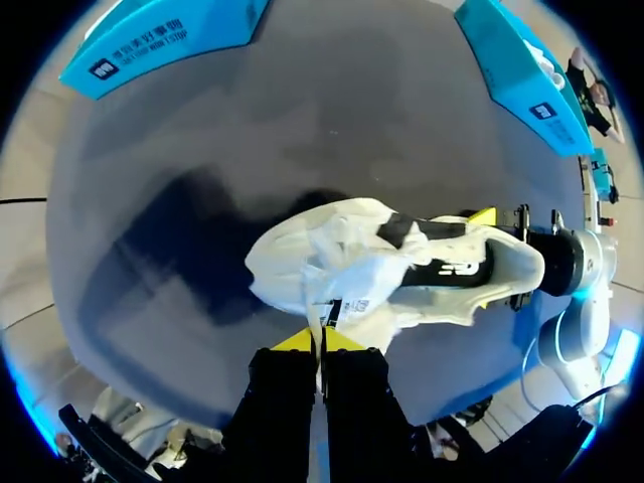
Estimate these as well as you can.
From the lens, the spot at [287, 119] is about 20.5 cm away.
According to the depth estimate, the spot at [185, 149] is 19.9 cm from the camera.
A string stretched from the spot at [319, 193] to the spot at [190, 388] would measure 35.1 cm.
